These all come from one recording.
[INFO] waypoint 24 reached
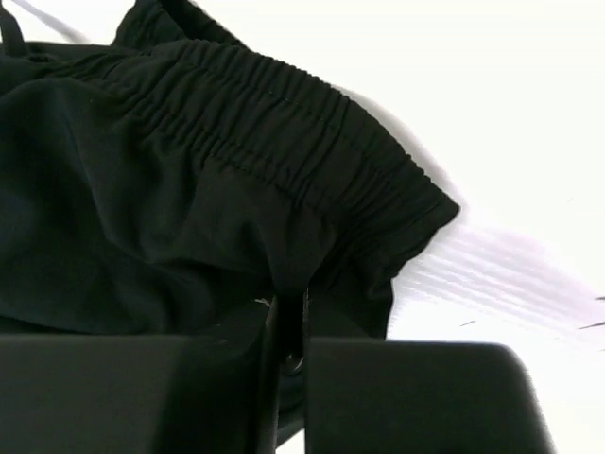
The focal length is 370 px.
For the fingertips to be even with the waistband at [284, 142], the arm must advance 2.4 cm.
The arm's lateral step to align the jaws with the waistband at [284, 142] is 0.4 cm left.
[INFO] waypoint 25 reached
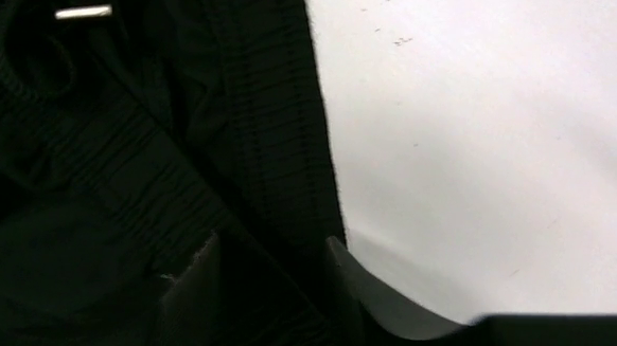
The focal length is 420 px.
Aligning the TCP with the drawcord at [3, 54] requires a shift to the left.
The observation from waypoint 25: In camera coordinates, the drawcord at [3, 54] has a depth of 13.7 cm.
